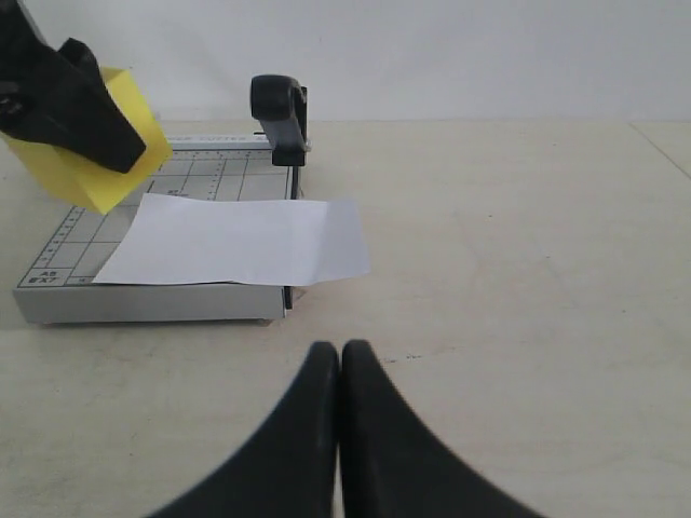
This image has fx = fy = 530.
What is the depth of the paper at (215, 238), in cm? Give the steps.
Actual size ≈ 18.0 cm
Opposite edges: (125, 238), (364, 240)
Size in the image = √((364 − 125)² + (240 − 238)²) = 239 px
Distance = focal length × actual size / size in the image = 530 × 18.0 / 239 = 39.9 cm
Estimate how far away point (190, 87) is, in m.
0.653
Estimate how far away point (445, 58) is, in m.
0.630
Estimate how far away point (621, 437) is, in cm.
31.1
